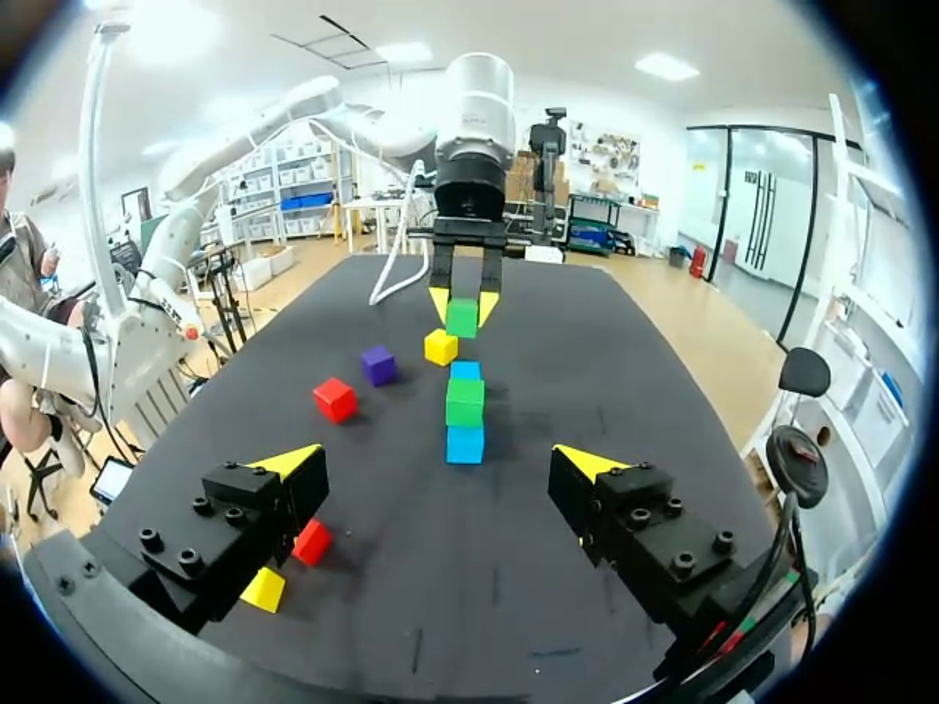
Of the statements the green cube at (464, 392) is nearer or the centred yellow cube at (437, 343) is nearer, regarding closeness to the lens, which one is an error?
Answer: the centred yellow cube is nearer
To stretch a string straight from the camera to one object, which needs the longer string, the green cube at (464, 392) or the centred yellow cube at (437, 343)?
Answer: the centred yellow cube
